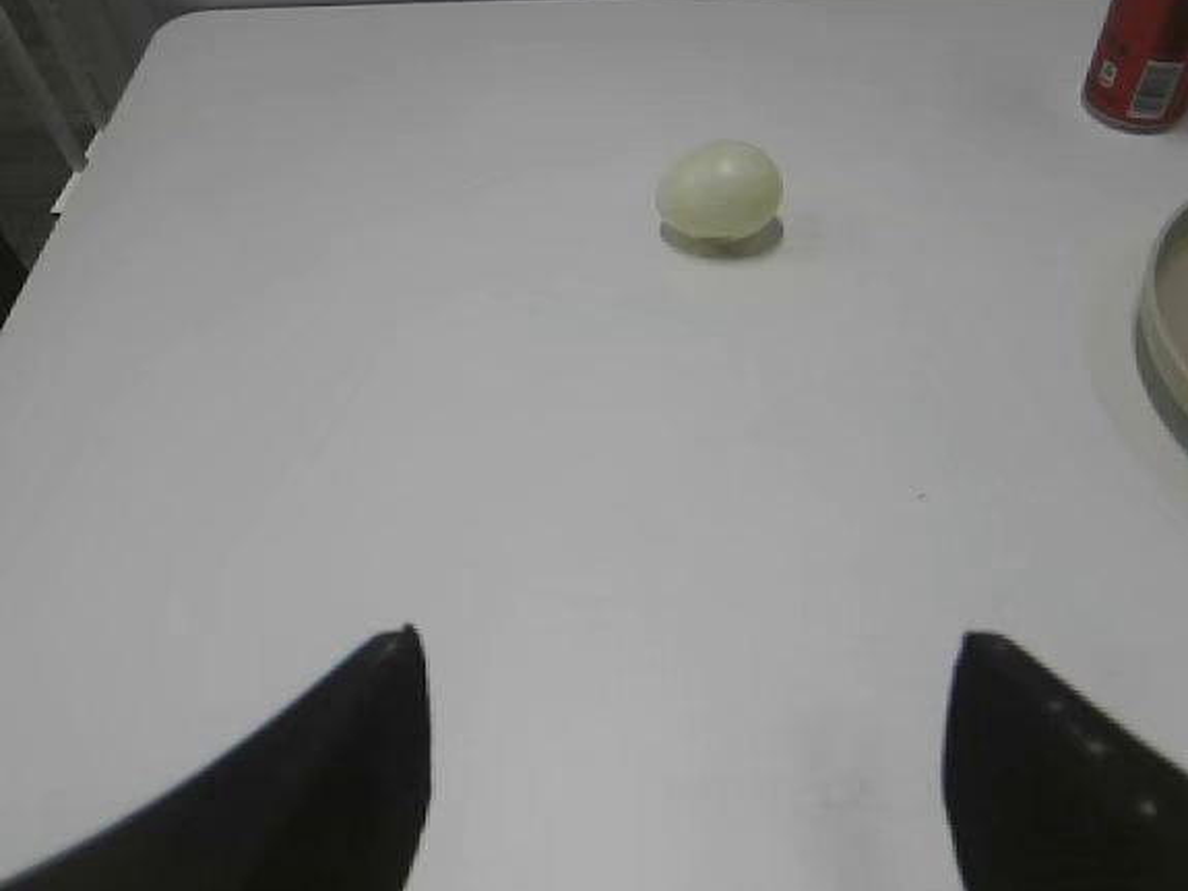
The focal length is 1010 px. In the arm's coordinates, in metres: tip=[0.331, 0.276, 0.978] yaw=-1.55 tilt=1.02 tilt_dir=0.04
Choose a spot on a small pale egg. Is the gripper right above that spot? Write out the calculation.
Small pale egg: at (722, 191)
Going straight down, the gripper lands: below the picture
Error right in the picture: about 0.016 m
Error up in the picture: about 0.316 m
Picture right, in the arm's axes = (cos(yaw), sin(yaw)) = (cos(-1.55), sin(-1.55)) = (0.021, -1.000)
Picture up, in the arm's axes = (-sin(yaw), cos(yaw)) = (1.000, 0.021)
Move = error right * picture right + error up * picture up = 0.016 * (0.021, -1.000) + 0.316 * (1.000, 0.021) = (0.316, -0.009) m
Goal = tip + move = (0.331, 0.276) + (0.316, -0.009) = (0.647, 0.267) m
Distance to move = sqrt(0.316^2 + (-0.009)^2) = 0.316 m
Lined up (within 0.02 m)? 0.316 >= 0.02, so no
